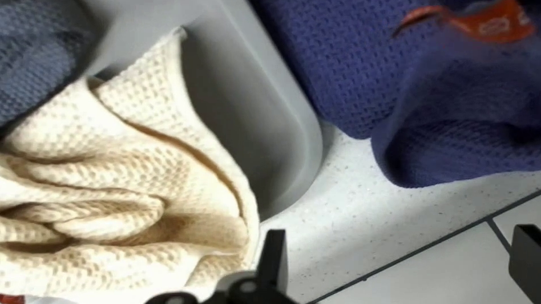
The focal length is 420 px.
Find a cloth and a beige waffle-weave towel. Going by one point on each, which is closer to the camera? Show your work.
Cloth: pixel (21, 35), depth ~ 17.3 cm
Beige waffle-weave towel: pixel (108, 203), depth ~ 23.5 cm
Compare the depths: 17.3 < 23.5
Closer: cloth
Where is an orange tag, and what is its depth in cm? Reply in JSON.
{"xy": [496, 25], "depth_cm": 15.7}
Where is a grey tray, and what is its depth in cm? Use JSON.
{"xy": [247, 97], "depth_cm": 22.8}
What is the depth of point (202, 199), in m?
0.25
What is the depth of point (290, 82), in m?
0.21
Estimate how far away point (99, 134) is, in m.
0.20
